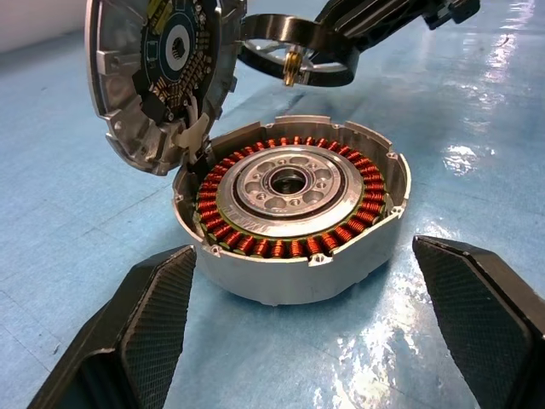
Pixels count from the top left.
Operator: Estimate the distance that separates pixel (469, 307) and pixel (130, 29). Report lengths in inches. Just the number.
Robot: 4.4
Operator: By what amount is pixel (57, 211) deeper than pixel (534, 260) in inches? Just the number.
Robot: 2.0
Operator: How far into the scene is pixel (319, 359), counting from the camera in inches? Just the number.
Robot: 4.5
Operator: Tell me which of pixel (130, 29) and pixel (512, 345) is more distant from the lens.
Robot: pixel (130, 29)
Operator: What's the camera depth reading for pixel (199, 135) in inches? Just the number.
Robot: 5.7
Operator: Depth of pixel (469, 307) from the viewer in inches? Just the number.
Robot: 3.0
